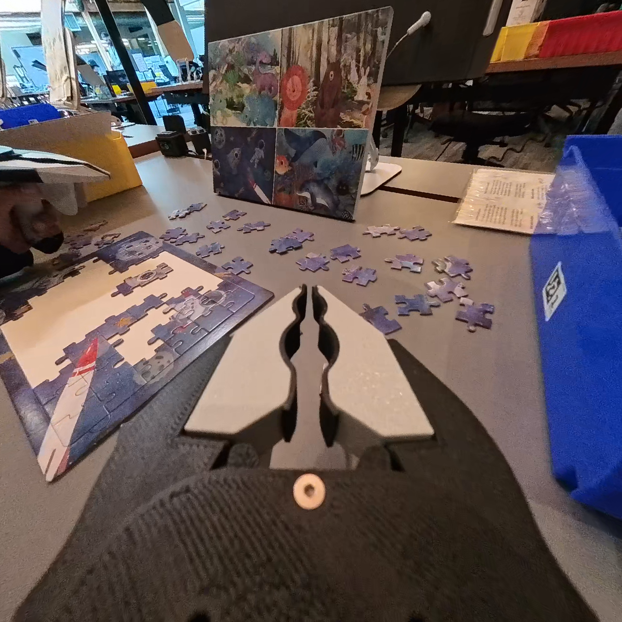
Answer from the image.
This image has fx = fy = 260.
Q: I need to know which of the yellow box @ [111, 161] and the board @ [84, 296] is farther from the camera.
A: the yellow box
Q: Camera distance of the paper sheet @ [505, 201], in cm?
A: 38.6 cm
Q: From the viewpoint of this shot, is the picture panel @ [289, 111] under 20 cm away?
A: no
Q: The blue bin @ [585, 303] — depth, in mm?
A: 151 mm
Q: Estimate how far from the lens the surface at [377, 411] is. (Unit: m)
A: 0.069 m
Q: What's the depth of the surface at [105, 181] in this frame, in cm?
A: 56.1 cm
